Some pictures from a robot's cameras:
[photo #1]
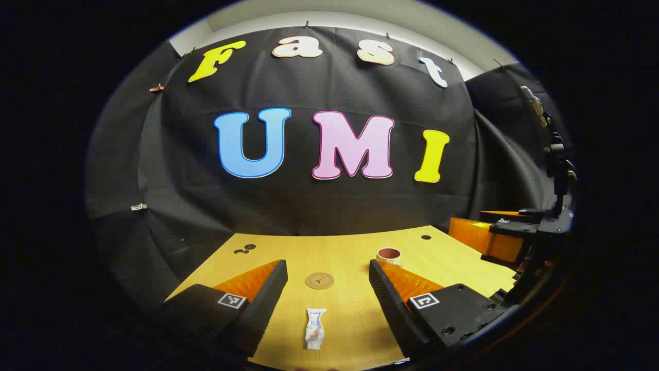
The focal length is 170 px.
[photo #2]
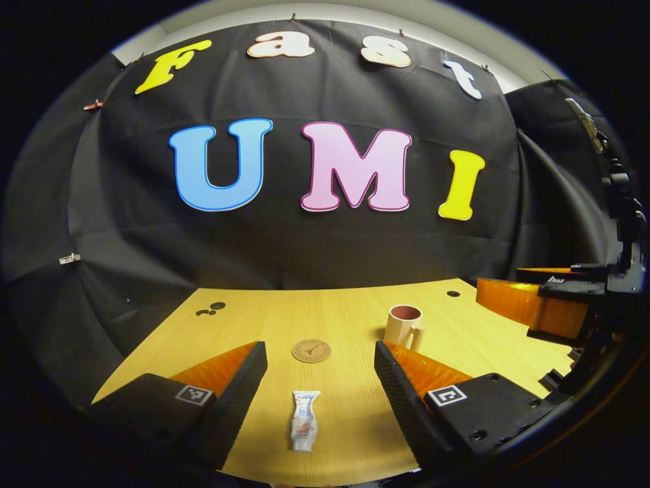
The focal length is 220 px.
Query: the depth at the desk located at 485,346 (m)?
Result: 0.374
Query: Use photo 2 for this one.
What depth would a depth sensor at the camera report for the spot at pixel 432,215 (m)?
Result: 0.716
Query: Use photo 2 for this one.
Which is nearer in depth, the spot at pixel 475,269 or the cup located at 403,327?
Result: cup located at 403,327
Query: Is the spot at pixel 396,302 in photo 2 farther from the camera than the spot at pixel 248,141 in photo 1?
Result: Yes.
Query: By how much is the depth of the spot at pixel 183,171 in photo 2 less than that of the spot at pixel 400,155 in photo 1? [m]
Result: 0.169
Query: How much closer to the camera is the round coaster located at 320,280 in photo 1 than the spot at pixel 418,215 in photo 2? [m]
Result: 0.279
